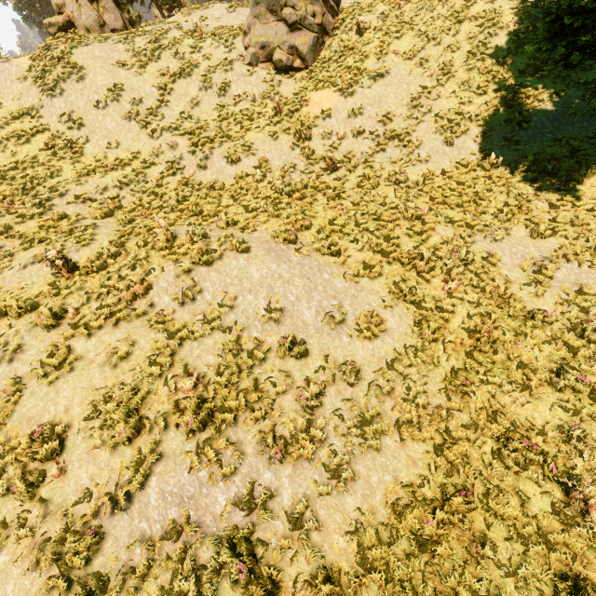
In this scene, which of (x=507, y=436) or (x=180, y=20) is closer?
(x=507, y=436)

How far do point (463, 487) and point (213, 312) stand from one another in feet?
20.0

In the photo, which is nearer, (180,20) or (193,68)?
(193,68)

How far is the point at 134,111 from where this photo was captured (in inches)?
524

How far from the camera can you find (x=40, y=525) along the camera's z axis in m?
4.70

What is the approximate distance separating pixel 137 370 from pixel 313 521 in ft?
14.3

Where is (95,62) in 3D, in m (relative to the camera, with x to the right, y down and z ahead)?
(-9.65, -11.20, 14.20)

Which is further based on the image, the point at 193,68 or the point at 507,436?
the point at 193,68

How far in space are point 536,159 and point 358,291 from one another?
9.10 metres

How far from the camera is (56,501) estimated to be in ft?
16.0

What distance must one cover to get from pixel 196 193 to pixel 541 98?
1416 cm

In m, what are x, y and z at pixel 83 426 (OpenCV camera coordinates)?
(-3.95, 2.36, 5.49)

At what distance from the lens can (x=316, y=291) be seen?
7.64 meters

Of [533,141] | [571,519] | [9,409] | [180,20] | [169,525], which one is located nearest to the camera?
[169,525]

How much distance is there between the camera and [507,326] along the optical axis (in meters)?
7.36

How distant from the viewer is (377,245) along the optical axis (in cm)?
891

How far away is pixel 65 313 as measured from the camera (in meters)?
6.96

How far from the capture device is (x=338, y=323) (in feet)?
23.6

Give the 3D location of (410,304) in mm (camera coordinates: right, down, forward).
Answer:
(2948, 183, 7828)

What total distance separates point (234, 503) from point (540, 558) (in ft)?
16.2

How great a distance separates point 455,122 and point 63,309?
14972mm

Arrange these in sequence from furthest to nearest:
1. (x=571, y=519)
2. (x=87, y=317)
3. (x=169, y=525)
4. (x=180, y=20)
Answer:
(x=180, y=20) → (x=87, y=317) → (x=571, y=519) → (x=169, y=525)

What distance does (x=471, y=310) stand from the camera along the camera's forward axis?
7.70 meters
